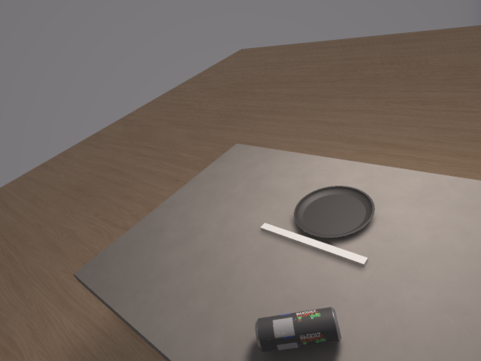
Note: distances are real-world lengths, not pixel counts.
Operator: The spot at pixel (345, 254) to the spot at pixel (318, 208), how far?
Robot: 16.9cm.
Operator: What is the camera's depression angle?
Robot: 32 degrees.
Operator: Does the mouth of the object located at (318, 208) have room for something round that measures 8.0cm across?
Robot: Yep.
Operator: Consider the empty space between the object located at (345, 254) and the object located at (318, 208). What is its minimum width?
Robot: 0.8cm.
